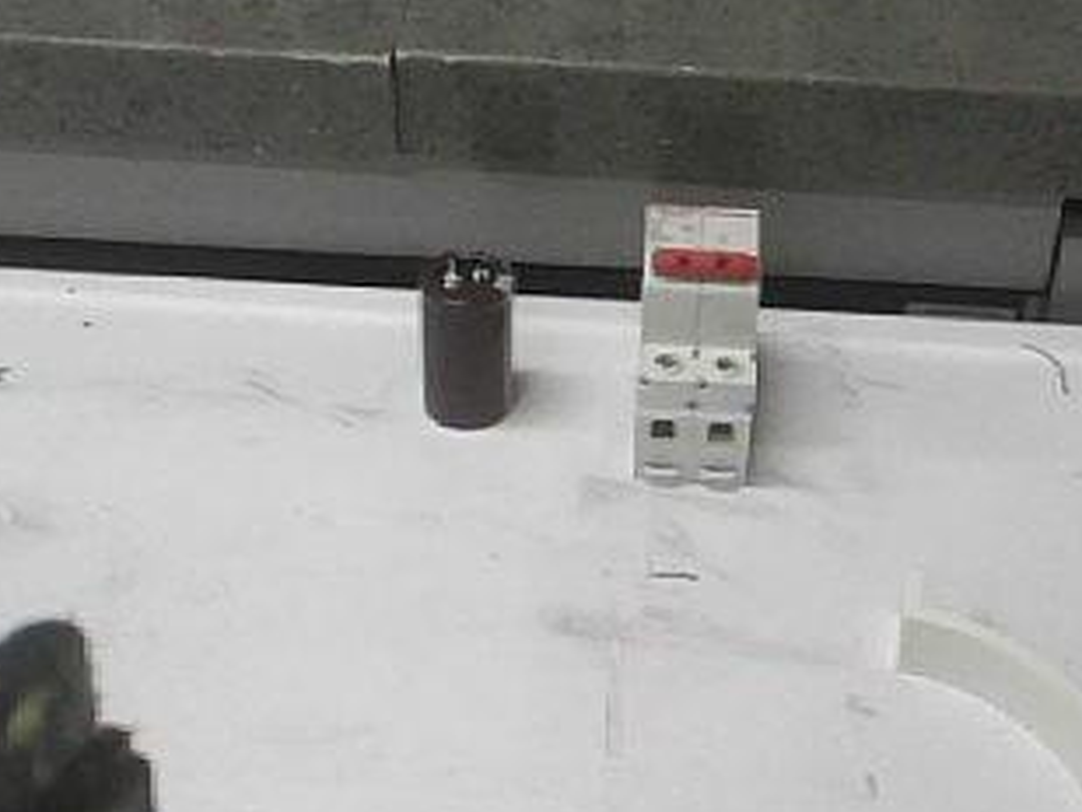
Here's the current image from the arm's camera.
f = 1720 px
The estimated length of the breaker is 8.6 centimeters.
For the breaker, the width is 3.5 centimeters.
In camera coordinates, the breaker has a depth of 51.9 centimeters.
